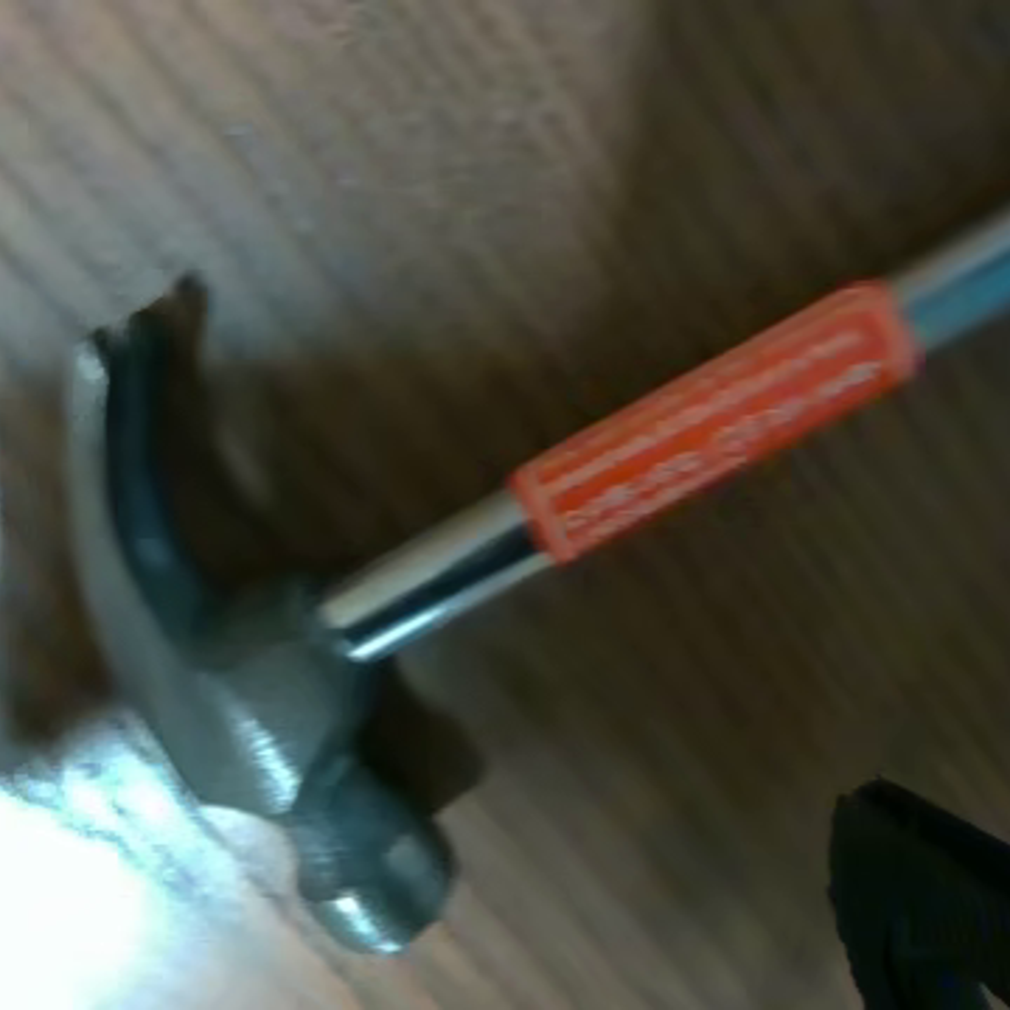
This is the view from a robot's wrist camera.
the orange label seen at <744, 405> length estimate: 3.6 cm
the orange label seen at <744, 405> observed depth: 7.8 cm
